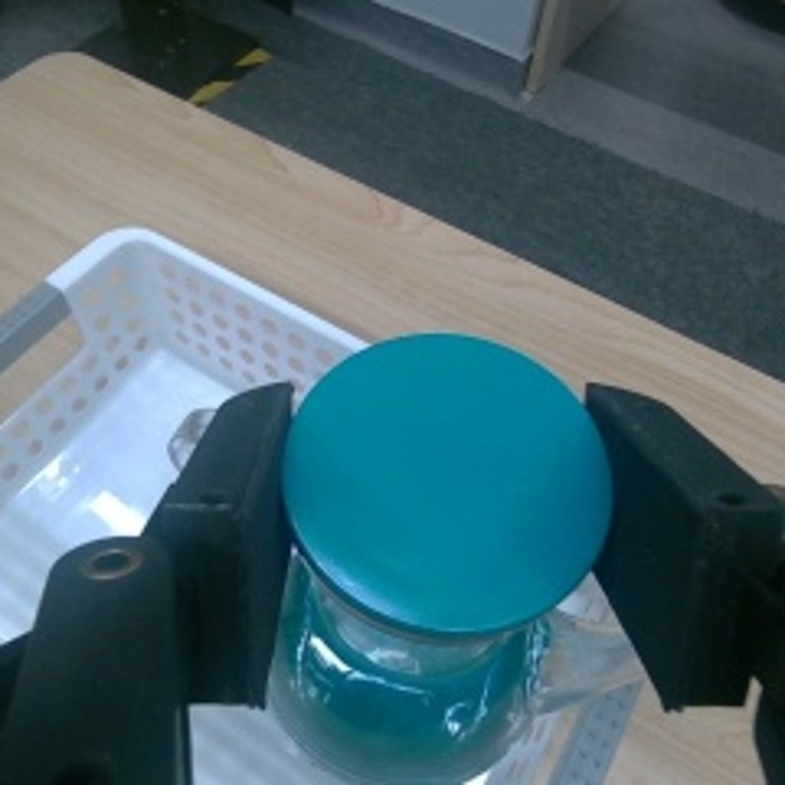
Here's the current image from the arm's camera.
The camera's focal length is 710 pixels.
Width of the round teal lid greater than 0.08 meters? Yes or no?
No.

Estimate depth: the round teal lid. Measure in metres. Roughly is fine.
0.08 meters.

